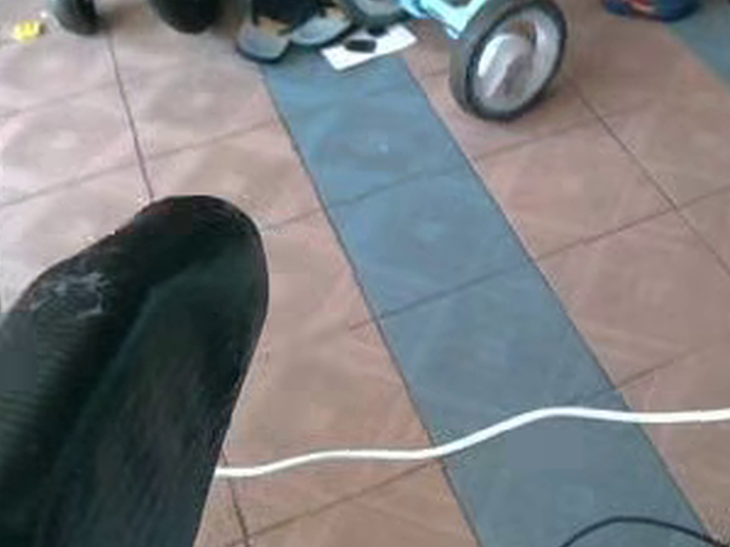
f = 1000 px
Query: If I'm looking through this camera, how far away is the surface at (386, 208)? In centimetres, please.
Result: 121.4
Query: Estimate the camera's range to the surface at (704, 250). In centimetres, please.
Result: 109.6
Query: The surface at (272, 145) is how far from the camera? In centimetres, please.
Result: 131.8
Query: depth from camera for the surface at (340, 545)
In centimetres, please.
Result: 95.0
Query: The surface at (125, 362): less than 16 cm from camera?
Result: Yes
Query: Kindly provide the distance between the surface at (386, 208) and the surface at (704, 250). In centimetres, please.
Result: 37.9
